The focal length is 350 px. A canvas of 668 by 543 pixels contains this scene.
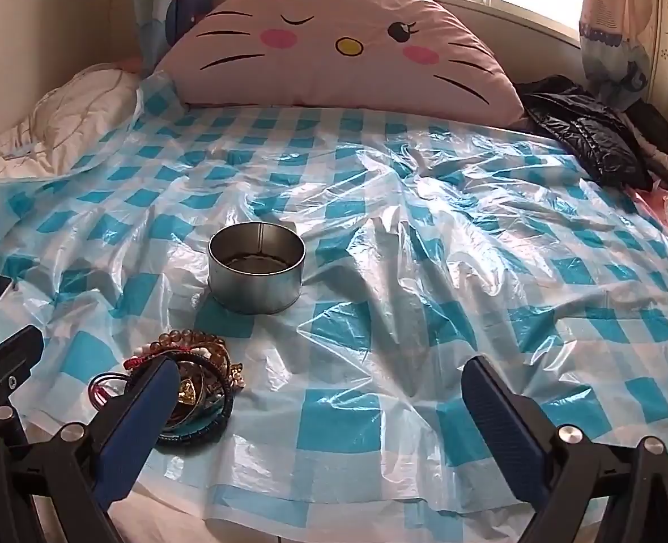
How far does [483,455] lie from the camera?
0.206 metres

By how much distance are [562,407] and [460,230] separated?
28.0 cm

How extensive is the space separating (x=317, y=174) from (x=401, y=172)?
17.5cm

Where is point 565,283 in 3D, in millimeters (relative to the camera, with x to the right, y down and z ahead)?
(295, 17, 373)

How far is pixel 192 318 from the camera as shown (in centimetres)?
31.4

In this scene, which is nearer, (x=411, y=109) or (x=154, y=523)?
(x=154, y=523)

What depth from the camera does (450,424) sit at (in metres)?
0.235

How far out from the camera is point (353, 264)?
1.202ft

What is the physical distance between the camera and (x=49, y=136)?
1.838ft

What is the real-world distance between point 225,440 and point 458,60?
3.327 feet

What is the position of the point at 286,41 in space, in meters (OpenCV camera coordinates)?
(-0.121, -0.624, 0.793)

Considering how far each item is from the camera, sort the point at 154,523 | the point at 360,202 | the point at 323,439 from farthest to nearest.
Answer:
1. the point at 360,202
2. the point at 323,439
3. the point at 154,523

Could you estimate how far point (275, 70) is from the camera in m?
0.826

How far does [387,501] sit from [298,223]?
1.146 ft

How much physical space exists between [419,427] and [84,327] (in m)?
0.303

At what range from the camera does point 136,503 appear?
146 millimetres

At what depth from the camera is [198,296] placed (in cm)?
33.9

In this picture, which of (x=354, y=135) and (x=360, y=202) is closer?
(x=360, y=202)

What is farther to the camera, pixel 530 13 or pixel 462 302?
pixel 530 13

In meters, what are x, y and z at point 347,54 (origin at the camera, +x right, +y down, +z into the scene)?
(0.042, -0.578, 0.805)

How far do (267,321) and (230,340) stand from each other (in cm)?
4.1

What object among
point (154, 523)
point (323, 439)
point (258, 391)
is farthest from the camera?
point (258, 391)

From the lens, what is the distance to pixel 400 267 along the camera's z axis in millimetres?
359
